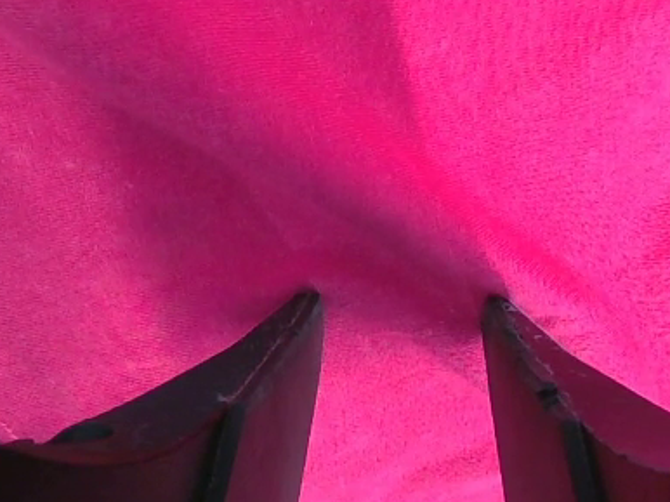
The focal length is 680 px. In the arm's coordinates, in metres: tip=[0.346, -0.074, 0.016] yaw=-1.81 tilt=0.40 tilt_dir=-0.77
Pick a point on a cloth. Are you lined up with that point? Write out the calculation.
Cloth: at (610, 65)
Spot straight below the gripper: (395, 300)
Offset right in the picture ≈ 0.042 m
Offset up in the picture ≈ 0.052 m
Picture right, in the arm's axes = (cos(yaw), sin(yaw)) = (cos(-1.81), sin(-1.81)) = (-0.237, -0.972)
Picture up, in the arm's axes = (-sin(yaw), cos(yaw)) = (0.972, -0.237)
Move = offset right × picture right + offset up × picture up = 0.042 × (-0.237, -0.972) + 0.052 × (0.972, -0.237) = (0.041, -0.053) m
Goal = tip + move = (0.346, -0.074) + (0.041, -0.053) = (0.387, -0.127) m
Length of the move = √(0.041² + (-0.053)²) = 0.067 m
Lined up (within 0.02 m)? 0.067 ≥ 0.02, so no
